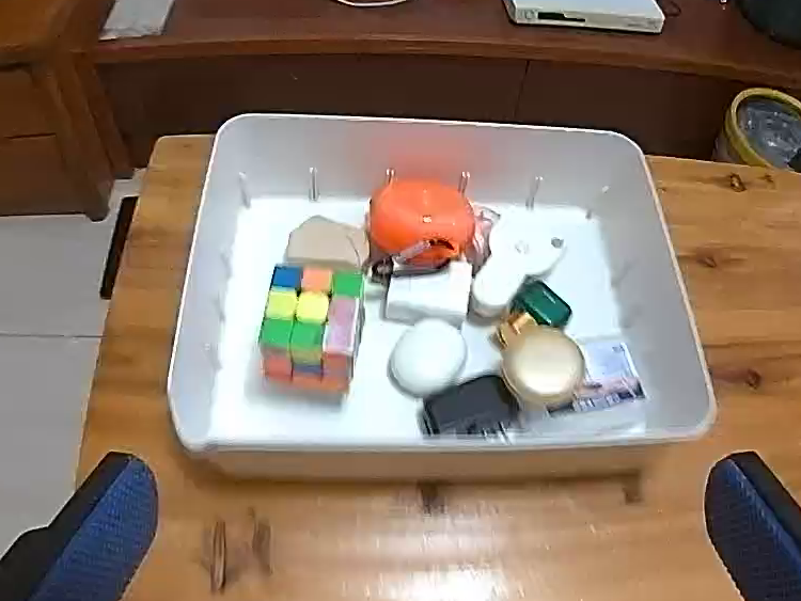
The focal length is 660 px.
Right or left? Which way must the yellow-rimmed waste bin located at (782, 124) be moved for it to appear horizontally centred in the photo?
left
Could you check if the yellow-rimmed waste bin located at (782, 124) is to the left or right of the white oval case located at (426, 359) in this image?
right
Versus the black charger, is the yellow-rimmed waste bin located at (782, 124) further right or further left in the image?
right
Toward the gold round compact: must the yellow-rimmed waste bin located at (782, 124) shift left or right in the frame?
left
